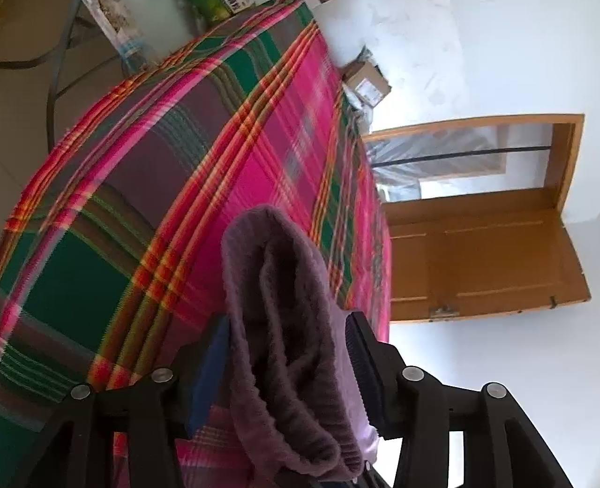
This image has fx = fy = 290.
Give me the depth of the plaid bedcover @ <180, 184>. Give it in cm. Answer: 13.8 centimetres
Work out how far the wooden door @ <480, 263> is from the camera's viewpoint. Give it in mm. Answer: 1600 millimetres
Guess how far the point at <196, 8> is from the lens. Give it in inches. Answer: 11.7 inches
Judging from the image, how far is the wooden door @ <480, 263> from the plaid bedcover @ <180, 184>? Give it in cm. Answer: 191.8 centimetres
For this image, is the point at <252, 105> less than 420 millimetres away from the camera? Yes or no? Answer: yes
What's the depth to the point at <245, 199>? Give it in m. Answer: 0.192 metres
